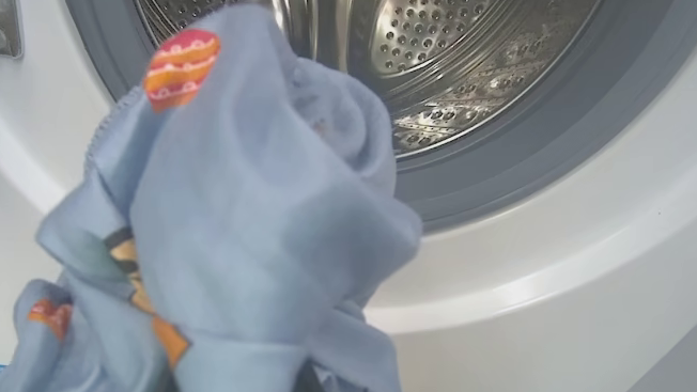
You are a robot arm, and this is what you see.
Operator: Camera distance of the spot at (424, 155)?
A: 381mm B: 197mm
Robot: A
Operator: Distance of the spot at (531, 355) from camera < 600mm?
A: No B: Yes
Robot: B
Operator: Say how far the spot at (559, 202) is from the spot at (306, 18).
A: 342mm B: 609mm C: 1085mm
Robot: A
Operator: Say how far the spot at (424, 155) is from the spot at (547, 381).
A: 145mm B: 222mm C: 62mm D: 95mm
Robot: B
Operator: Range to the spot at (506, 47)?
A: 287mm B: 68mm C: 591mm D: 140mm
Robot: C
